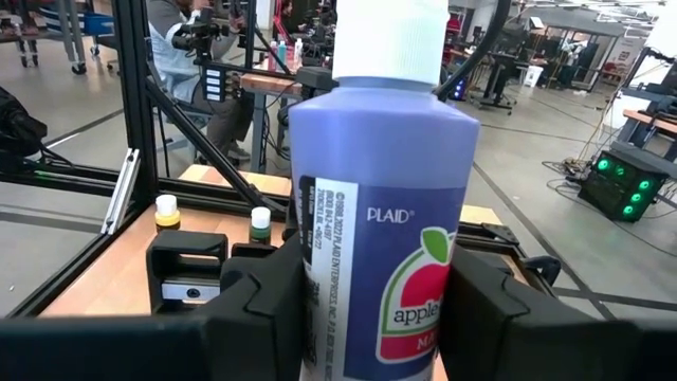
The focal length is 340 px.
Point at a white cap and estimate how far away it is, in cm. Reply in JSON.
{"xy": [391, 49], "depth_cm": 7.5}
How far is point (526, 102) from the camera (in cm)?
611.4
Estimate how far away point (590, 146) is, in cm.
432.0
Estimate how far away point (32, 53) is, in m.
3.97
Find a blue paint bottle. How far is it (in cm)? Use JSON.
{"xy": [384, 142], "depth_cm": 6.9}
